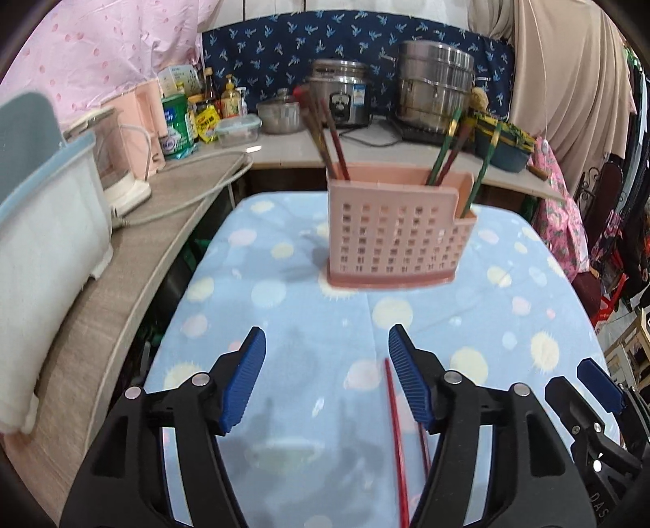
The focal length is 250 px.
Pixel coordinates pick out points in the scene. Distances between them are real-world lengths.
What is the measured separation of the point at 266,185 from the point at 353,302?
1.603 ft

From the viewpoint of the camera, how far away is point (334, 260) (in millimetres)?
301

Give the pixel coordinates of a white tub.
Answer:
(44, 211)

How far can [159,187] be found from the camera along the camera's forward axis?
42.9 centimetres

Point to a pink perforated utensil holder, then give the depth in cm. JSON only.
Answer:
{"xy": [396, 239], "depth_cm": 27.4}

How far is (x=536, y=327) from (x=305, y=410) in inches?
12.93

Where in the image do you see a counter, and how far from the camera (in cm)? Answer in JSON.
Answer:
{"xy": [376, 154], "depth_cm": 60.5}

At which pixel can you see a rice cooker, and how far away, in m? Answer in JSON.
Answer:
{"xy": [339, 97], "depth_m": 0.693}

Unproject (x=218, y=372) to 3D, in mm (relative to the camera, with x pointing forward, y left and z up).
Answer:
(76, 38, -39)

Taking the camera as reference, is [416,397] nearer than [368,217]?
Yes

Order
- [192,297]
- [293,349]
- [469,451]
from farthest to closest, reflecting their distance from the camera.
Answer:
1. [192,297]
2. [293,349]
3. [469,451]

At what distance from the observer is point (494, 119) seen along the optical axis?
2.311 ft

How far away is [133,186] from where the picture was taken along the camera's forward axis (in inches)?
15.40

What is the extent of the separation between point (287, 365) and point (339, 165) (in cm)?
22.7

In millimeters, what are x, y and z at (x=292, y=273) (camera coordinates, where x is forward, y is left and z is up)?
(342, 46, -14)

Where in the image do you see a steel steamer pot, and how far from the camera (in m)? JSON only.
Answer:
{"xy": [434, 97], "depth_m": 0.590}

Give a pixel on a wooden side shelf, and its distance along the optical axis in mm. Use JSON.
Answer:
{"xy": [122, 276], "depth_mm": 248}

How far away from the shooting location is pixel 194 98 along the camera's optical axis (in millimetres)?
731

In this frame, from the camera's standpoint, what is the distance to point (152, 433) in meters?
0.051

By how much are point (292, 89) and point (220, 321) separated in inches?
41.85

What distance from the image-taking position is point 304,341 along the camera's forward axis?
267 mm

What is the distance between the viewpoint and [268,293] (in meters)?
0.317

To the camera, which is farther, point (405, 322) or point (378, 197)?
point (405, 322)
